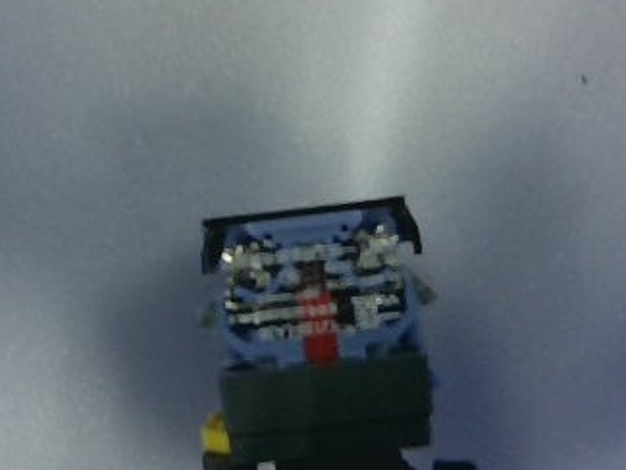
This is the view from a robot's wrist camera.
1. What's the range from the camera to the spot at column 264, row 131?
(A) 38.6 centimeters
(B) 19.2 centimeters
(B)
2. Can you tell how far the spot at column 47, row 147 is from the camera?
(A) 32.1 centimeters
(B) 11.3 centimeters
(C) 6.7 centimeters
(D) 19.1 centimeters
(D)
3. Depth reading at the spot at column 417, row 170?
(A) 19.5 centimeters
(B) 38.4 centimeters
(A)
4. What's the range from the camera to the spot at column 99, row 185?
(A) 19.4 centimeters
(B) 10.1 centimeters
(A)
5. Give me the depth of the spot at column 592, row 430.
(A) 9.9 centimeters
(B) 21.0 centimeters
(B)
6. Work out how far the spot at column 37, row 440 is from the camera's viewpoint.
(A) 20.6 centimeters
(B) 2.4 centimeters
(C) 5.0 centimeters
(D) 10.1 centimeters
(A)
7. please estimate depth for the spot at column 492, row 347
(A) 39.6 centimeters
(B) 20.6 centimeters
(B)
